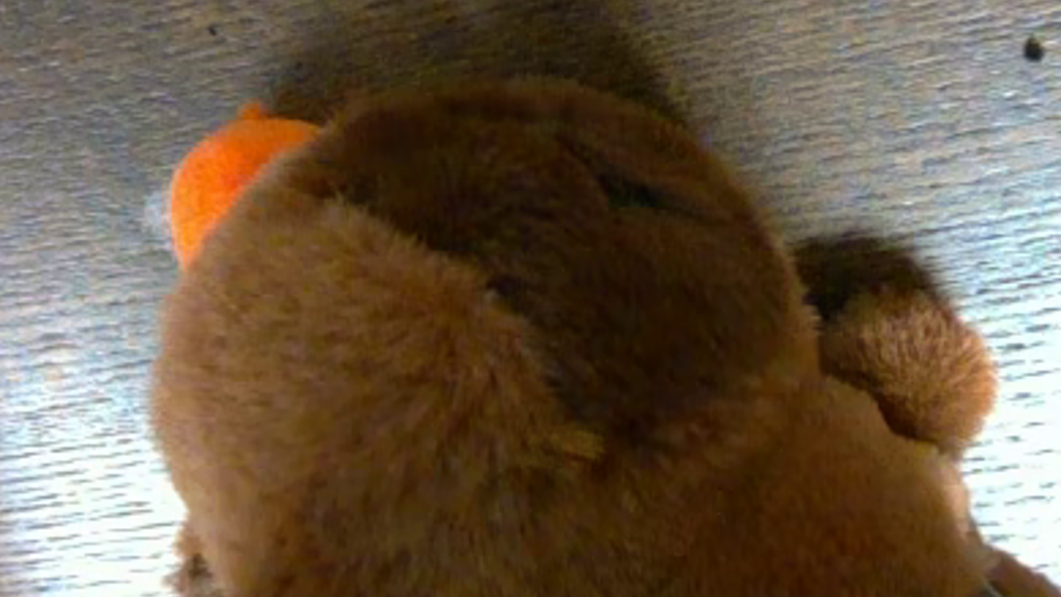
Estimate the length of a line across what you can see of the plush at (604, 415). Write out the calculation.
Physical size ≈ 9.0 cm
Opposite edges: (154, 415), (983, 415)
Apparent size = 983 - 154 = 829 px
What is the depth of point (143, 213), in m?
0.118
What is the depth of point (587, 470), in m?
0.069
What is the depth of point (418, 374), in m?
0.069
